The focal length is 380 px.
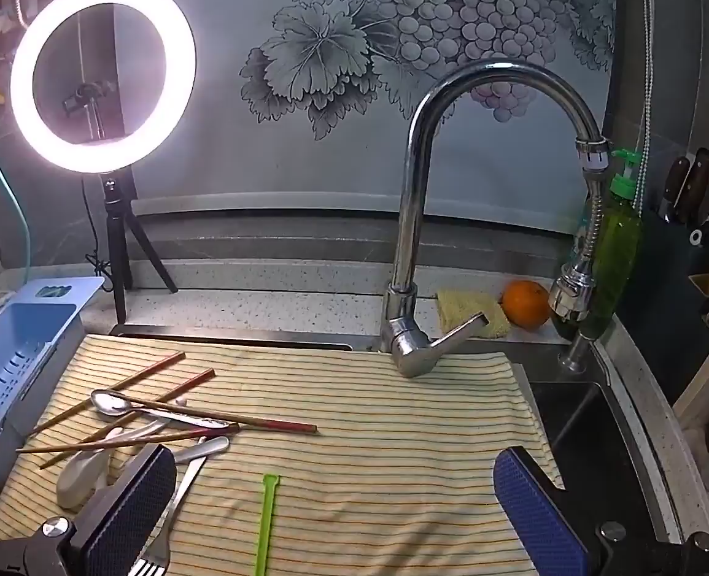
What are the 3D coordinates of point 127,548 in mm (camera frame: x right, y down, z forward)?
(-55, 62, 63)

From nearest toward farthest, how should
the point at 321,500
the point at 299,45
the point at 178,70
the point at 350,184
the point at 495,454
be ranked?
the point at 321,500 → the point at 495,454 → the point at 178,70 → the point at 299,45 → the point at 350,184

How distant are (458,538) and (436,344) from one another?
18.5 cm

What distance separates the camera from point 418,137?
306mm

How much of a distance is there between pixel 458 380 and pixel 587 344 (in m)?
0.203

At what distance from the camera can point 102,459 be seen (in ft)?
0.820

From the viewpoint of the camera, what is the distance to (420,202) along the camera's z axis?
0.340 meters

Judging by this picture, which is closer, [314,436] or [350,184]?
[314,436]

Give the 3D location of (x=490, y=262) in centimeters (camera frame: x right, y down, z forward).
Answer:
(20.4, -4.2, 54.6)

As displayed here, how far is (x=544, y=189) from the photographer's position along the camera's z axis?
1.765 feet

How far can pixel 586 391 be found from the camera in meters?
0.415

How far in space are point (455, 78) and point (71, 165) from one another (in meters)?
0.456

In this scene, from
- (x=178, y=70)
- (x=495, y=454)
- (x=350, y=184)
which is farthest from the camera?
(x=350, y=184)

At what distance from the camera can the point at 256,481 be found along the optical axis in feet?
0.890

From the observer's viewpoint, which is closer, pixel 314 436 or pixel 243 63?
pixel 314 436

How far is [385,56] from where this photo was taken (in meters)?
0.445

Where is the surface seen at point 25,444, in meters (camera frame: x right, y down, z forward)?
(-0.354, 0.154, 0.265)

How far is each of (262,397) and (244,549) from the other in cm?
15.3

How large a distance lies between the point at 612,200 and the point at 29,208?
918mm

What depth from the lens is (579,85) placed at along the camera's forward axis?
1.439ft

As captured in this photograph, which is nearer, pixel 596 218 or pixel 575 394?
pixel 596 218

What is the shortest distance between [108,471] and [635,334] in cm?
65.9

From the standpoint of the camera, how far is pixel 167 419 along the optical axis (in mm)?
317
